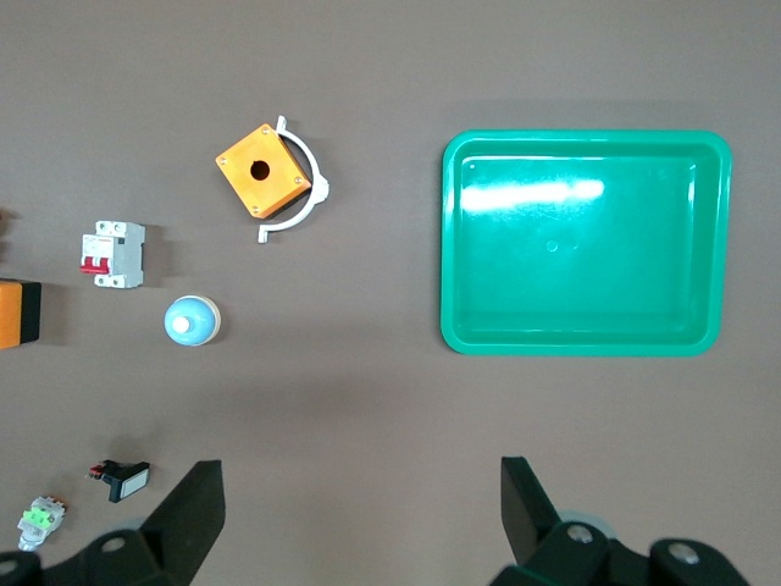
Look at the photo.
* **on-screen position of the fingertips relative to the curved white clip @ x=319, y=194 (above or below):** below
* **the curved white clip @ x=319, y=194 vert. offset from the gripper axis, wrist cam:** up 13 cm
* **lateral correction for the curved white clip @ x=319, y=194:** left
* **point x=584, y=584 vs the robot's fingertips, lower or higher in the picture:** lower
